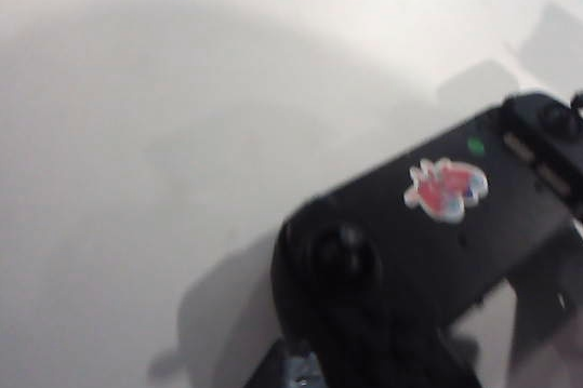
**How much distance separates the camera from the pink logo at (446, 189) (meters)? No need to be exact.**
I'd say 0.25 m.

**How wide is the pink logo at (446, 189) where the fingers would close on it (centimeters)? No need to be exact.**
It measures about 4 cm.

